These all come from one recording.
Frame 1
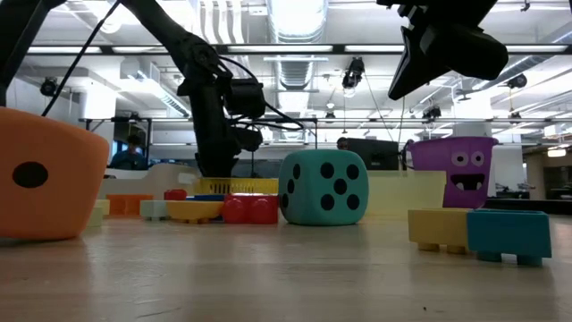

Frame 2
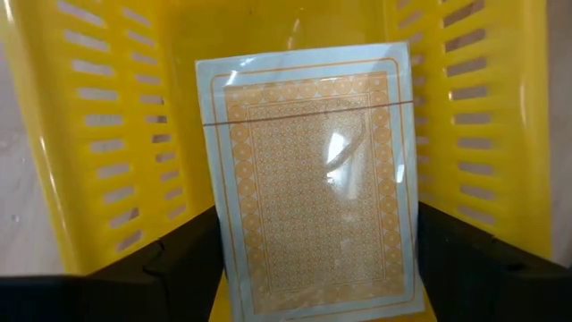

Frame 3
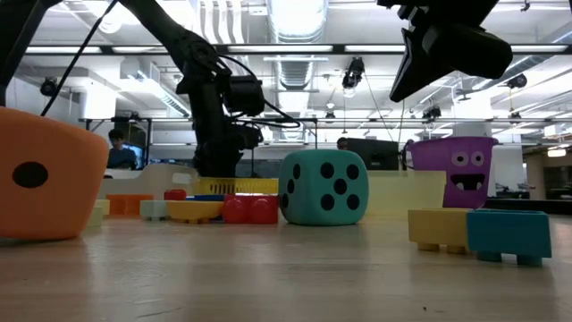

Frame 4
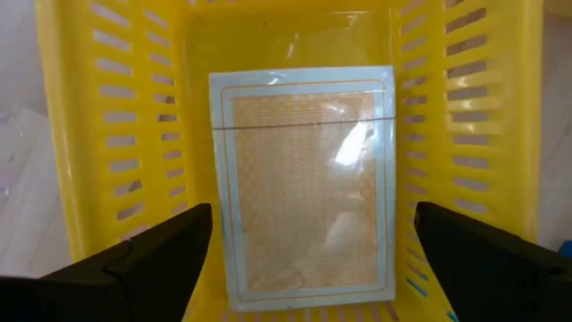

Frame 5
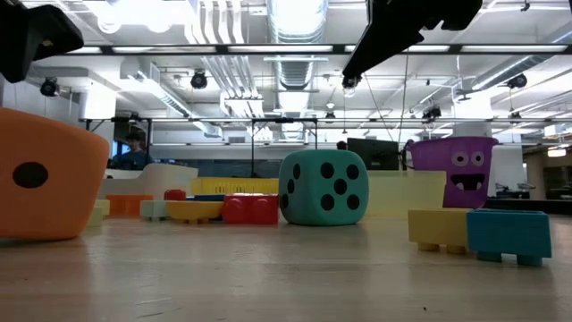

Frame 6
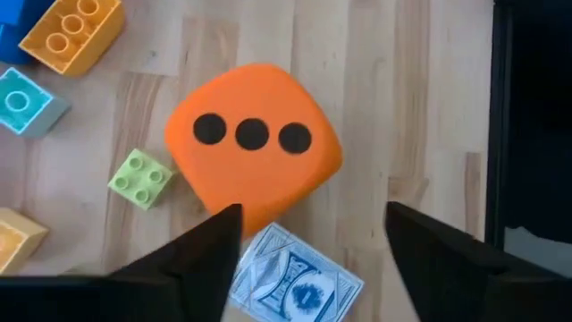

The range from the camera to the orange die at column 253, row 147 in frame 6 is 5.7 in.
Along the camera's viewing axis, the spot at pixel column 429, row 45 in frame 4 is 4.0 in out.
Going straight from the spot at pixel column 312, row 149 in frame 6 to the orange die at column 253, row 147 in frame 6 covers 1.2 in.
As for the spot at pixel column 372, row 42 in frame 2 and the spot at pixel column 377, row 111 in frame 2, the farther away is the spot at pixel column 372, row 42 in frame 2.
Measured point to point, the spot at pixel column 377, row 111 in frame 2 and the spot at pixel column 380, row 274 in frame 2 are 1.9 in apart.
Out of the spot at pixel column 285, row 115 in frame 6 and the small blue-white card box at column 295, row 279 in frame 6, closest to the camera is the spot at pixel column 285, row 115 in frame 6.
